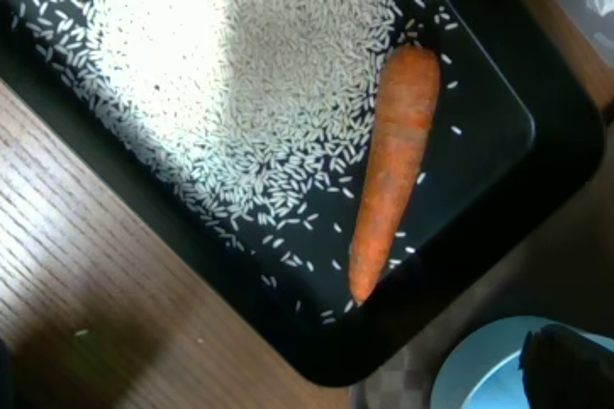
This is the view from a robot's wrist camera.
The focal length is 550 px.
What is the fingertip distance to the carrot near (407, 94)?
Around 18.2 cm
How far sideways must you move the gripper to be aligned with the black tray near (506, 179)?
13.1 cm to the right
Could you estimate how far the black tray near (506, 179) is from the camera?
Around 29.5 cm
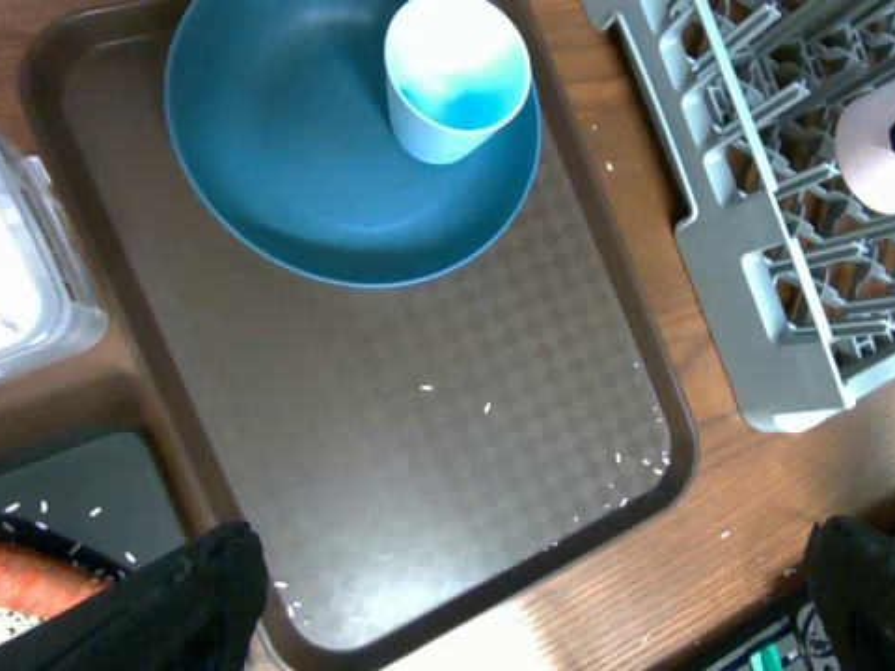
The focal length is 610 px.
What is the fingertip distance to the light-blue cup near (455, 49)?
Around 31.6 cm
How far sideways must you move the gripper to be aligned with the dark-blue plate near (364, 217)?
10.4 cm to the left
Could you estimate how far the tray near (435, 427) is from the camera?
Around 38.3 cm
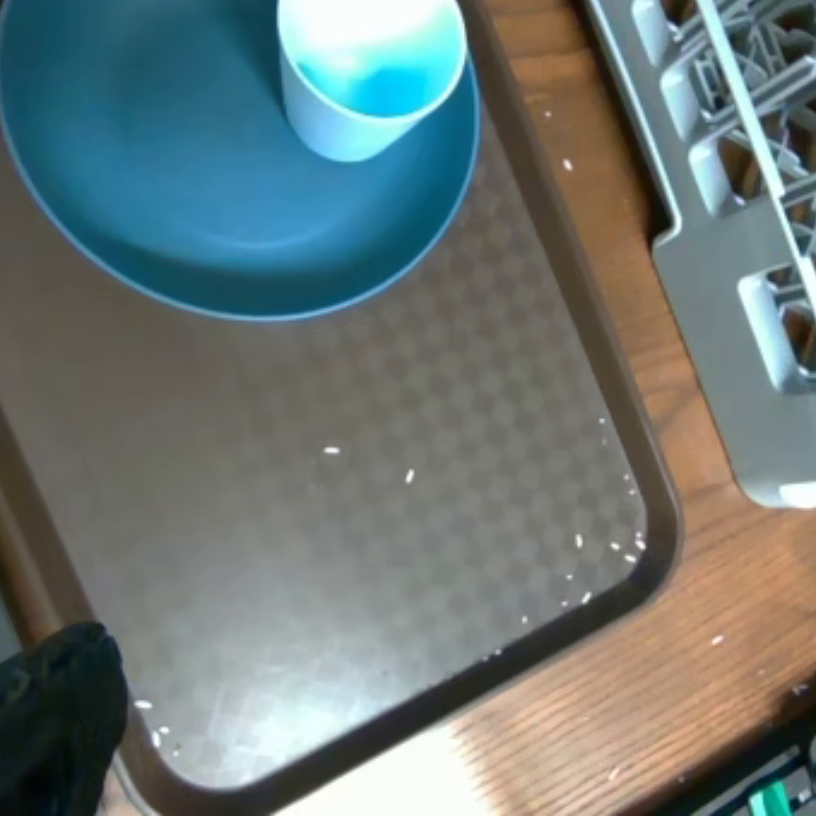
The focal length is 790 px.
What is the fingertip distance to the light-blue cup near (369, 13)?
Around 31.6 cm
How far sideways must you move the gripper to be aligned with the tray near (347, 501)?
5.9 cm to the left
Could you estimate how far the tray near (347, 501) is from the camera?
Around 38.4 cm
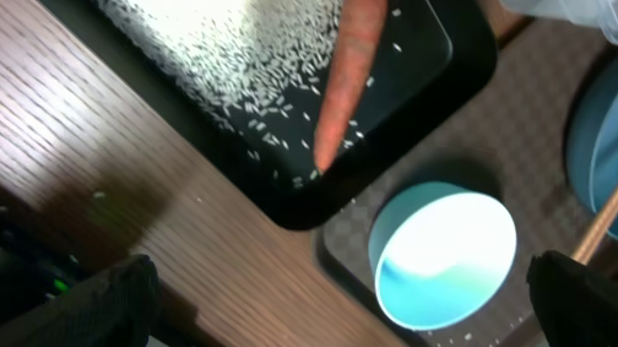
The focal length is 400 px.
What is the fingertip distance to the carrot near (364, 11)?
Around 17.9 cm
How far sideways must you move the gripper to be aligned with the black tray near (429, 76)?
6.6 cm to the right
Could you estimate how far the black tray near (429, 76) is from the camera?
Around 29.8 cm
